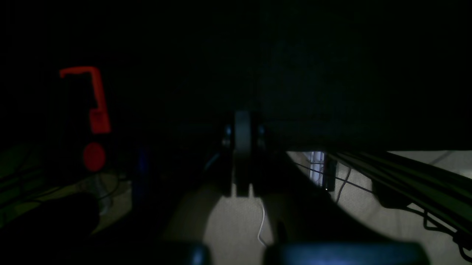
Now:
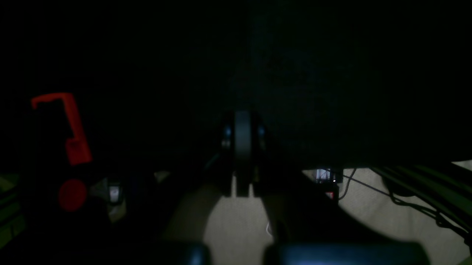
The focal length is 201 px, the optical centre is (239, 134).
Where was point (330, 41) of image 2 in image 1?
[330, 35]
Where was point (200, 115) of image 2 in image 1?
[214, 93]
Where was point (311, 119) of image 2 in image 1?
[313, 102]
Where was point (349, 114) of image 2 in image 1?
[346, 99]
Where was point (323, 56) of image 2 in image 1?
[324, 47]
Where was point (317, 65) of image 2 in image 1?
[319, 55]
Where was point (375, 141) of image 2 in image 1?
[368, 125]
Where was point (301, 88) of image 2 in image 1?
[304, 74]
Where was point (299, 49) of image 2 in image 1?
[304, 40]
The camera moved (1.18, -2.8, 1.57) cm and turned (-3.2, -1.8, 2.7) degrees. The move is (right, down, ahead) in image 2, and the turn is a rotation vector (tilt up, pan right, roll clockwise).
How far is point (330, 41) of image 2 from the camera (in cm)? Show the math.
Same point in image 1: (330, 35)
Lens distortion: small
Corrected for the turn = (330, 35) rotated by (3.2, 1.8, -2.7) degrees = (335, 14)
Shift in y = 14 - 41 = -27 px
Pixels from centre = 14 - 134 = -120 px
Depth = (focal length * move down - pixels from centre * move ahead) / shift = (201 * (-2.8) - (-120) * 1.57) / (-27) = (-562.8 - (-188.4)) / (-27) = -374.4 / (-27) = 13.9 cm
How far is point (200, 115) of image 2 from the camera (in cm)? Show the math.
Same point in image 1: (214, 93)
Lens distortion: small
Corrected for the turn = (214, 93) rotated by (3.2, 1.8, -2.7) degrees = (218, 82)
Shift in y = 82 - 115 = -33 px
Pixels from centre = 82 - 134 = -52 px
Depth = (focal length * move down - pixels from centre * move ahead) / shift = (201 * (-2.8) - (-52) * 1.57) / (-33) = (-562.8 - (-81.64)) / (-33) = -481.16 / (-33) = 14.6 cm
